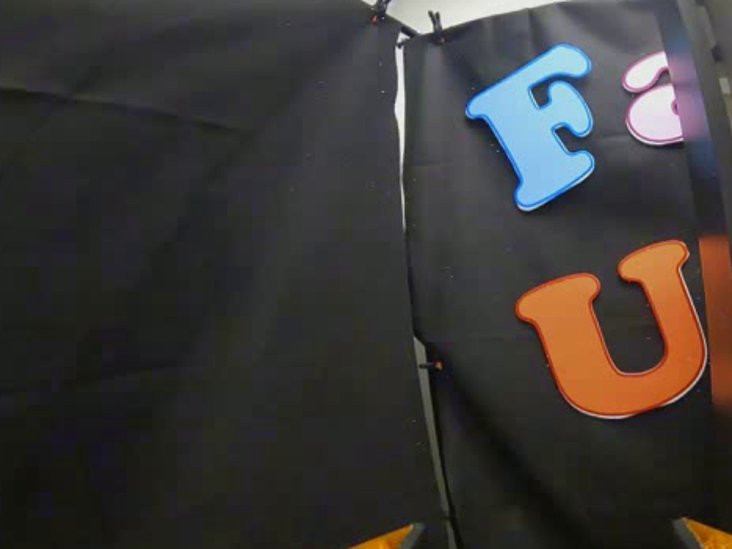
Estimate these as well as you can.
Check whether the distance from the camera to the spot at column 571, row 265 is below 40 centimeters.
No

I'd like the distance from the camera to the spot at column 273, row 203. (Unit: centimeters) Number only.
77.5

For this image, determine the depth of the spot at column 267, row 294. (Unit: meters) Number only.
0.747

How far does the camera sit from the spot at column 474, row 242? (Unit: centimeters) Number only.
95.7

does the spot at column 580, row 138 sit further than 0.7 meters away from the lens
Yes

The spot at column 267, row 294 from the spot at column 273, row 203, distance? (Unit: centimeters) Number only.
15.7

